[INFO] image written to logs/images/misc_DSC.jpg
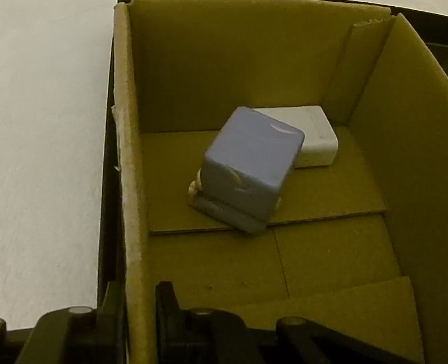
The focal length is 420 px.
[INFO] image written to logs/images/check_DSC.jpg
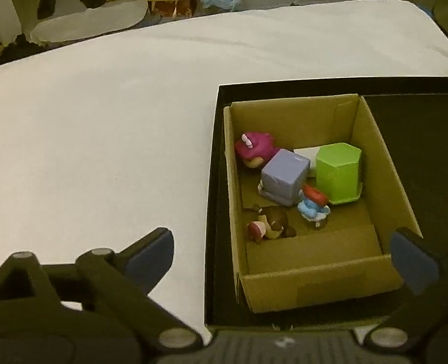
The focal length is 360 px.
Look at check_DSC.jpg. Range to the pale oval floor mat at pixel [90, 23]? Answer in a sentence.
The estimated depth of the pale oval floor mat at pixel [90, 23] from the camera is 1618 millimeters.
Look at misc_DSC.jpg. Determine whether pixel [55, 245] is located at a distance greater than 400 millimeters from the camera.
no
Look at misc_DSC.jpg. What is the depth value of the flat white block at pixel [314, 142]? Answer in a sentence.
The flat white block at pixel [314, 142] has a depth from the camera of 236 millimeters.
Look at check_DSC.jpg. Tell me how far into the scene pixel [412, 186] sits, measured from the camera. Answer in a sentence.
Looking through the camera, pixel [412, 186] is about 403 millimeters away.
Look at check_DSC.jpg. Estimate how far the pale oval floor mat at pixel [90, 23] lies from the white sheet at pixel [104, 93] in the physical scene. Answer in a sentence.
The 3D distance between the white sheet at pixel [104, 93] and the pale oval floor mat at pixel [90, 23] comes to 1302 millimeters.
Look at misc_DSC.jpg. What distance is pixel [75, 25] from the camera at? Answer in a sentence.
The estimated depth of pixel [75, 25] from the camera is 323 millimeters.
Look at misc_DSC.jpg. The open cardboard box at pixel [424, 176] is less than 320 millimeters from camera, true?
yes
